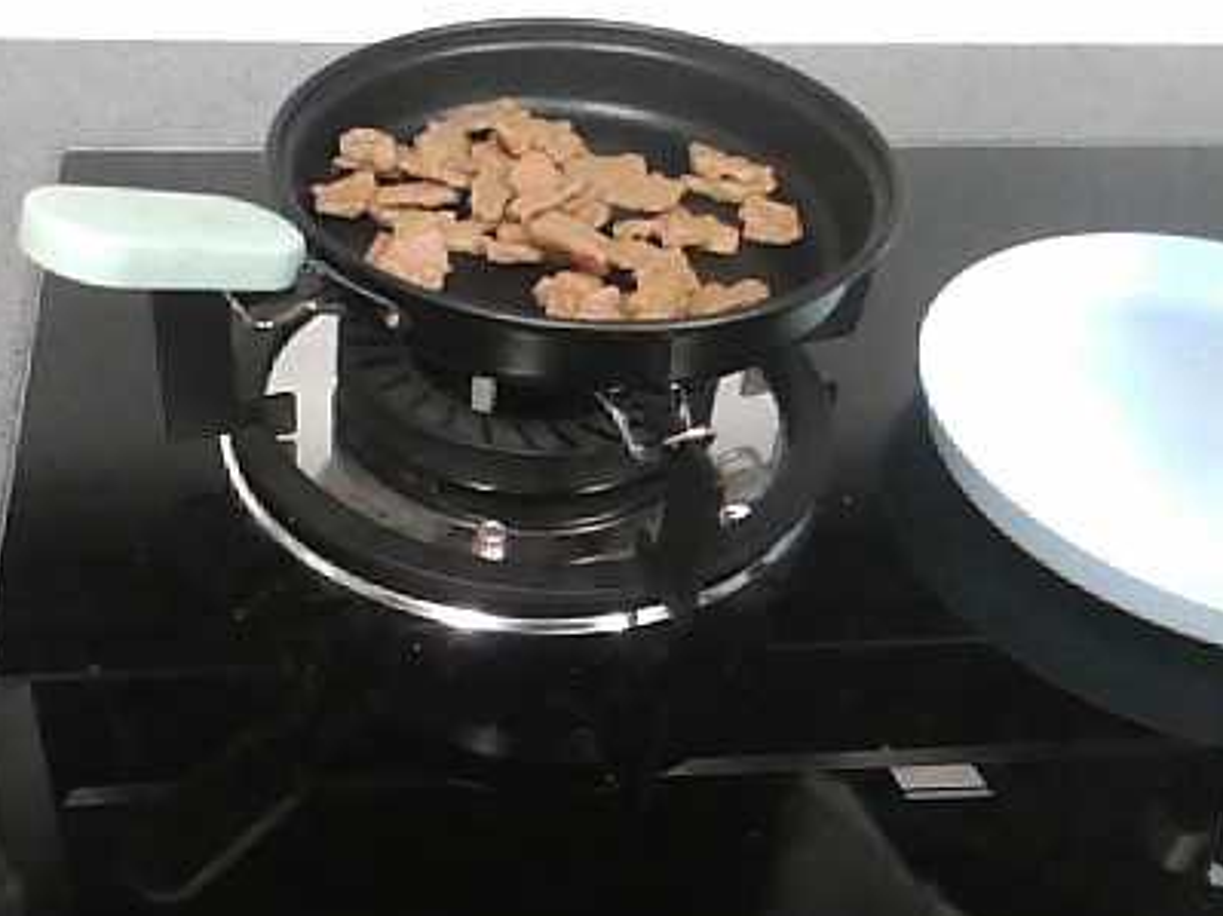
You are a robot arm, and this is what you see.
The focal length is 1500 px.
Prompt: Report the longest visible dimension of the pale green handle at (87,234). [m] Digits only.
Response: 0.06

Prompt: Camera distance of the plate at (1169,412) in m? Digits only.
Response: 0.47

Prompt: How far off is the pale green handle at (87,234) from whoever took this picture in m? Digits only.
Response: 0.30

